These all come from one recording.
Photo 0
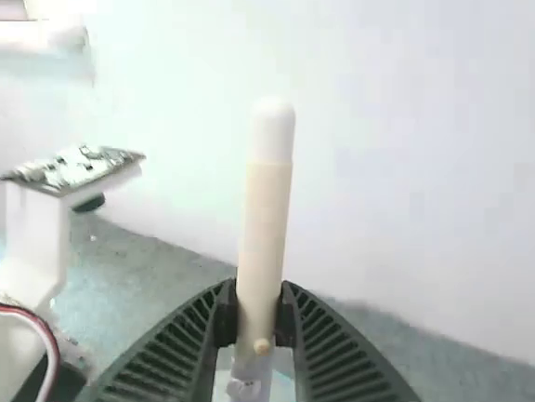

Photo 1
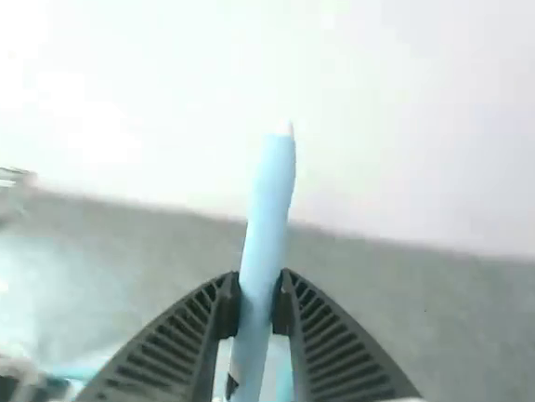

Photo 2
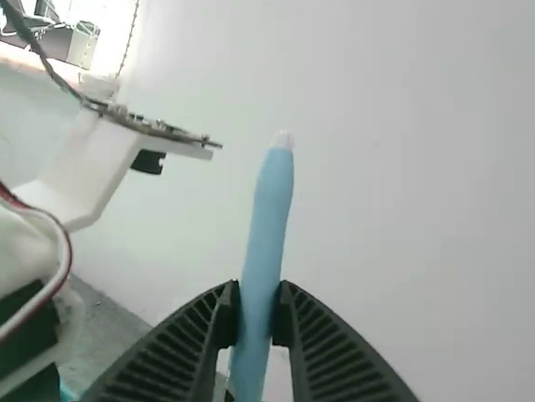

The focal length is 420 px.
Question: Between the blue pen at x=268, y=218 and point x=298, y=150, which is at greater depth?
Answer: point x=298, y=150

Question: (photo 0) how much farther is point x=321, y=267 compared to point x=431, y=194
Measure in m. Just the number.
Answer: 0.088

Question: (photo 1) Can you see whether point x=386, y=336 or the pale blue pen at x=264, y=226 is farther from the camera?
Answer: point x=386, y=336

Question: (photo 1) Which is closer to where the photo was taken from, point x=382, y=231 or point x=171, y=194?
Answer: point x=382, y=231

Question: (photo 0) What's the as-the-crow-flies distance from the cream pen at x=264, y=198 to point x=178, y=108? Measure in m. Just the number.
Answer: 0.425

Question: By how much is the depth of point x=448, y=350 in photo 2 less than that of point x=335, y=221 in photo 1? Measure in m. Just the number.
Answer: 0.109

